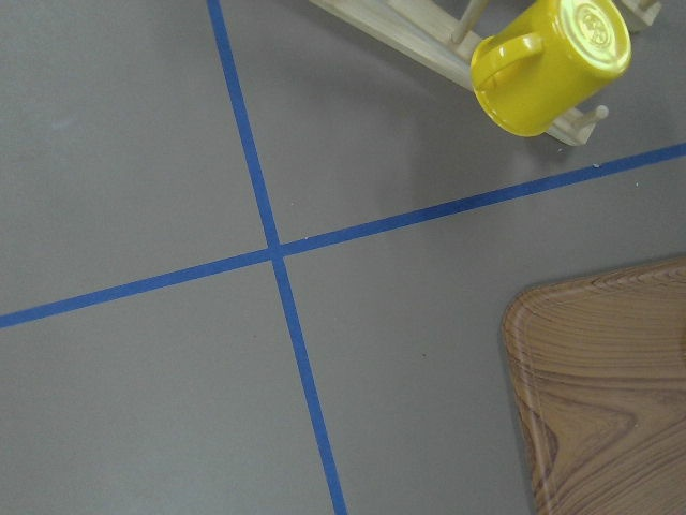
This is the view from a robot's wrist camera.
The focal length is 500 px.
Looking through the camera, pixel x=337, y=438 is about 0.41 m away.
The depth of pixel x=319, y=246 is 0.40 m.
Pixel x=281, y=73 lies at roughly 0.40 m from the camera.
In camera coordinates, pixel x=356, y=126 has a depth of 0.40 m.
